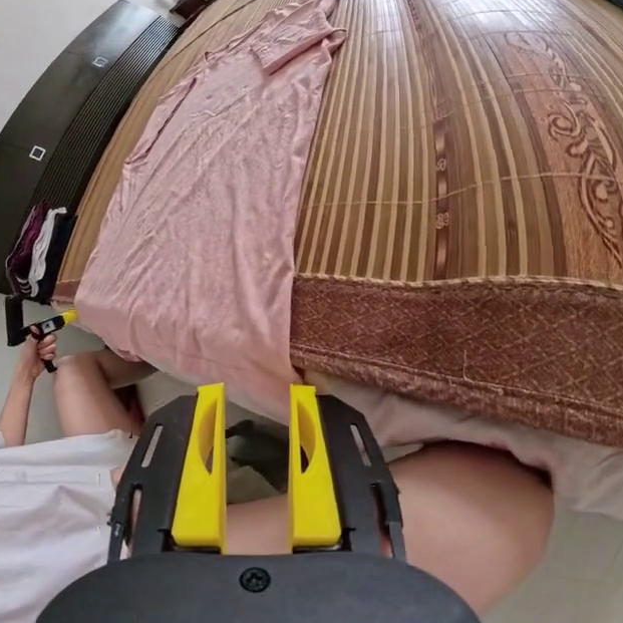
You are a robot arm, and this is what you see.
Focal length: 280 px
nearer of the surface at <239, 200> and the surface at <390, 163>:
surface at <390, 163>
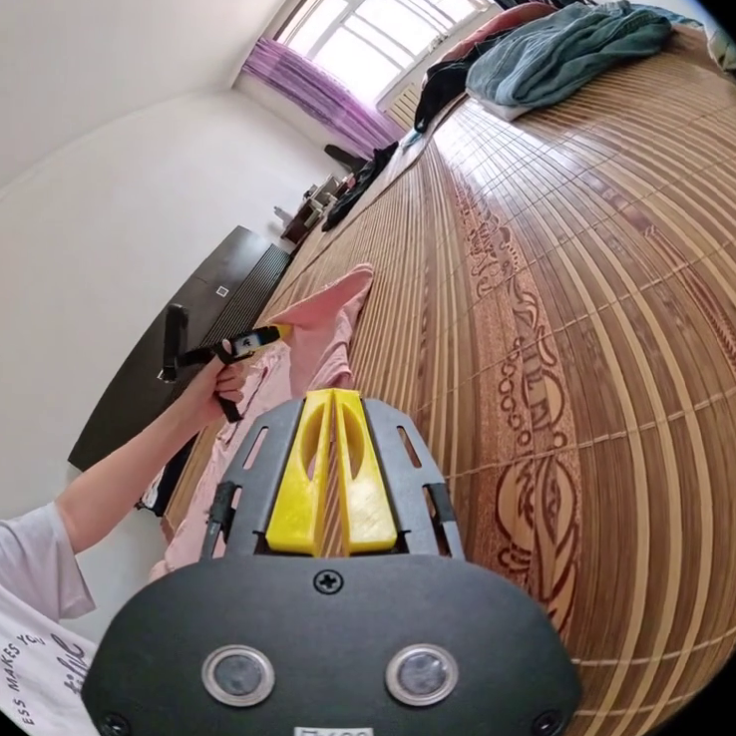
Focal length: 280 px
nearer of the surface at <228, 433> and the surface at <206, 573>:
surface at <206, 573>
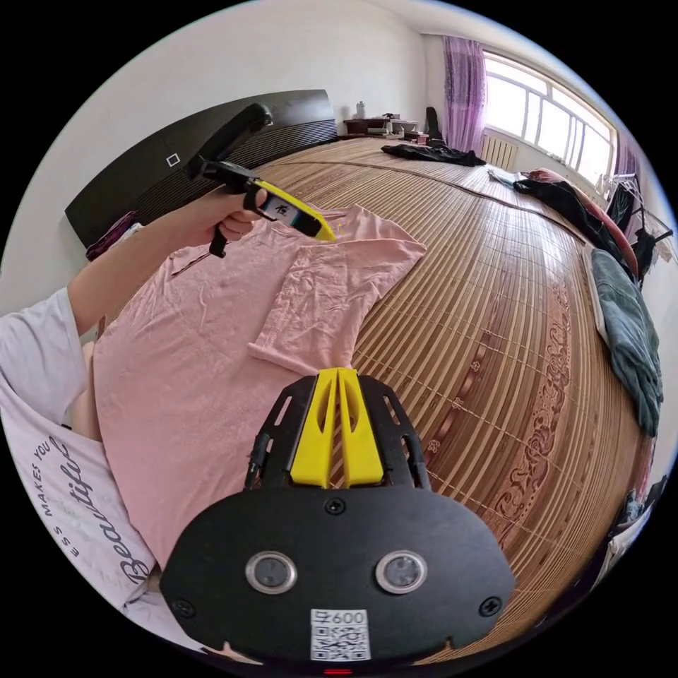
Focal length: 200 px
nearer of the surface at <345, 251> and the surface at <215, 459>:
surface at <215, 459>
